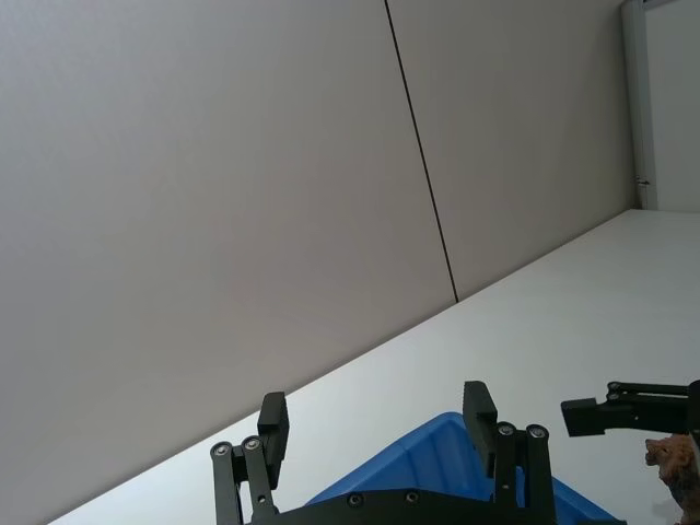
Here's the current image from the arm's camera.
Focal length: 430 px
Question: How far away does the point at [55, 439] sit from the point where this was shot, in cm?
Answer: I'd say 44.3 cm.

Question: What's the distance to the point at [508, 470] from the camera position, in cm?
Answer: About 14.4 cm from the camera.

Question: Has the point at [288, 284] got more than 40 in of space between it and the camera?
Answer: No

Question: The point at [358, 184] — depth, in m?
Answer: It's roughly 0.560 m from the lens.

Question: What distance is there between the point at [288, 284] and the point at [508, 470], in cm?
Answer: My estimate is 41.6 cm.

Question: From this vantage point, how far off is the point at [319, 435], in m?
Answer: I'd say 0.464 m.

